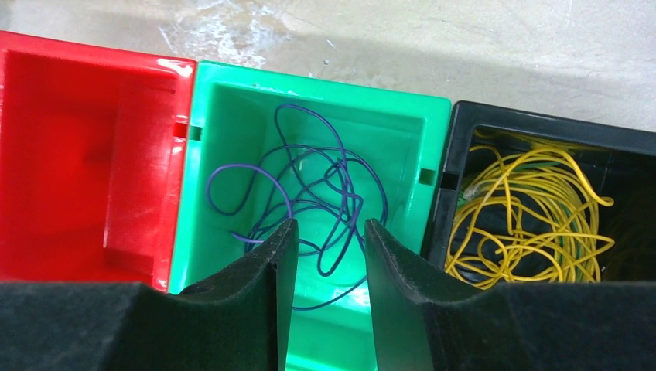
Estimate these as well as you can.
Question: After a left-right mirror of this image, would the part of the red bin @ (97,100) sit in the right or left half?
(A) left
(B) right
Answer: B

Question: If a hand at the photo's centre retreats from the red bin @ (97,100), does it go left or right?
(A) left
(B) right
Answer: B

